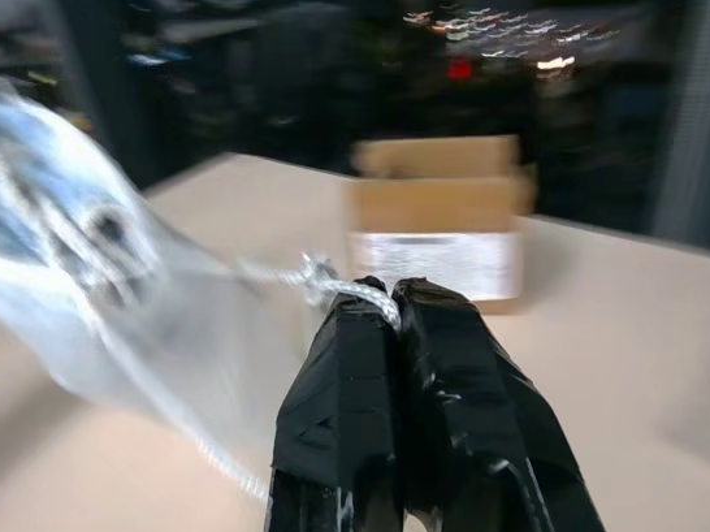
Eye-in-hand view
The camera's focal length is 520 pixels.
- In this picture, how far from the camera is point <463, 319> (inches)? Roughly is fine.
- 3 inches
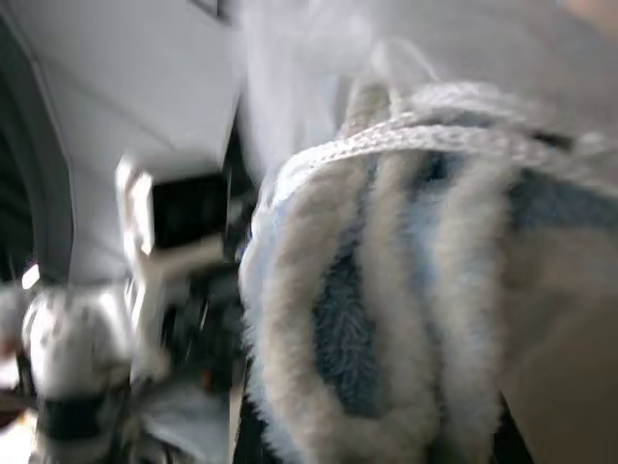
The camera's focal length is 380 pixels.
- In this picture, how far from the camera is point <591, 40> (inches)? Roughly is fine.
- 5 inches
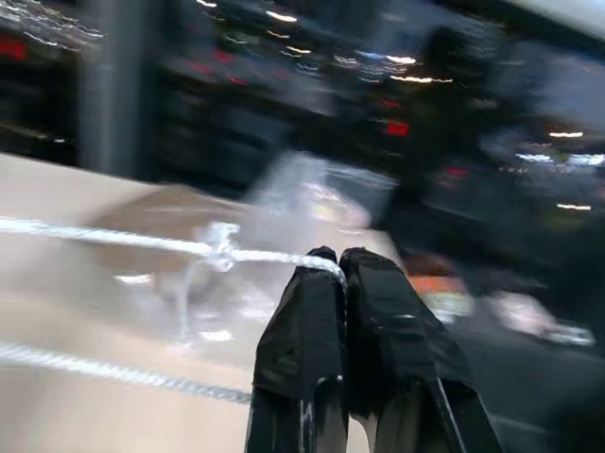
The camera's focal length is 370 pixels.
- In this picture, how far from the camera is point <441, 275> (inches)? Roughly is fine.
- 44 inches
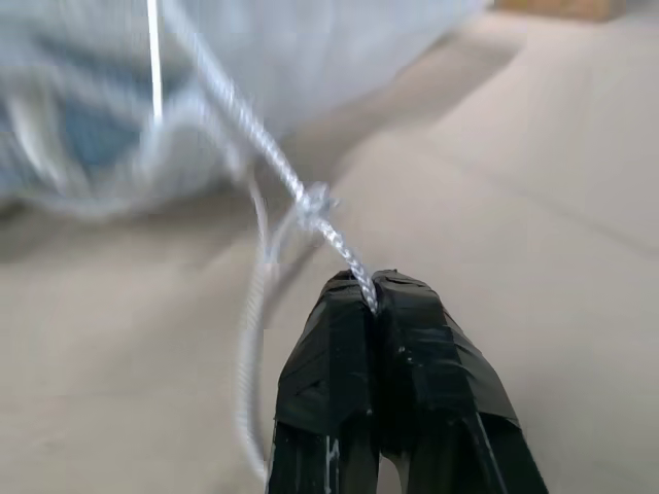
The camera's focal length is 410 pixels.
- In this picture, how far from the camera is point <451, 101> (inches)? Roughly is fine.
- 9 inches
